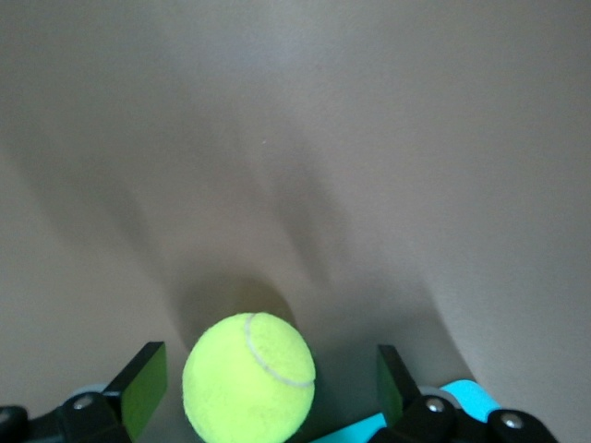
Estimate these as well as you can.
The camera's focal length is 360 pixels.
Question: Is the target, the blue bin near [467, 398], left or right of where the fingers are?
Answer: right

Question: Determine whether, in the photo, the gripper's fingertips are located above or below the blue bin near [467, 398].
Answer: Above.

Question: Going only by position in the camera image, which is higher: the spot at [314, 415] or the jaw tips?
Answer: The jaw tips.

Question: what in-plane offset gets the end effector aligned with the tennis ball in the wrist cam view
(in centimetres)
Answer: left 0.9, down 0.1

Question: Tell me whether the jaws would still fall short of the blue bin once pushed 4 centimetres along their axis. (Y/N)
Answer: N.

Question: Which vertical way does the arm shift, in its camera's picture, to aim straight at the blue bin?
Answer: down

